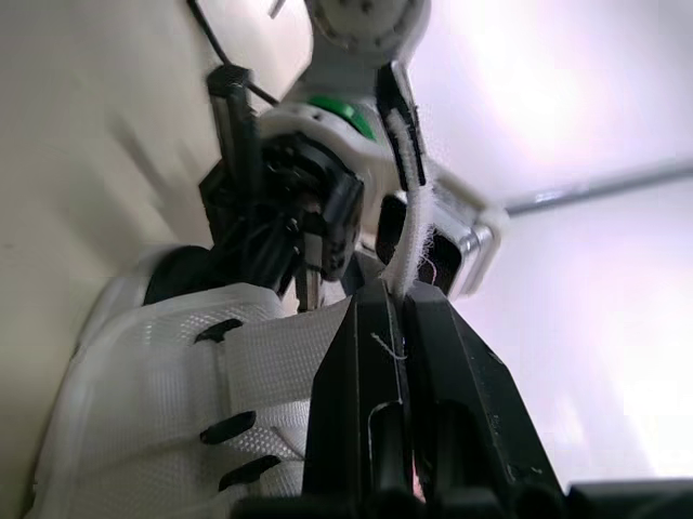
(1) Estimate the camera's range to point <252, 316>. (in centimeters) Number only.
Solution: 13.3
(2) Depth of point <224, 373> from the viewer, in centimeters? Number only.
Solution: 11.8
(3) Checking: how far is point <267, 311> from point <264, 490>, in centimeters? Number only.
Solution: 5.1
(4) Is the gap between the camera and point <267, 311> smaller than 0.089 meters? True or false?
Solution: false
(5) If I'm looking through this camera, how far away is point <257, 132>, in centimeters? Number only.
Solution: 14.9
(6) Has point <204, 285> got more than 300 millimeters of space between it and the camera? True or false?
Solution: false
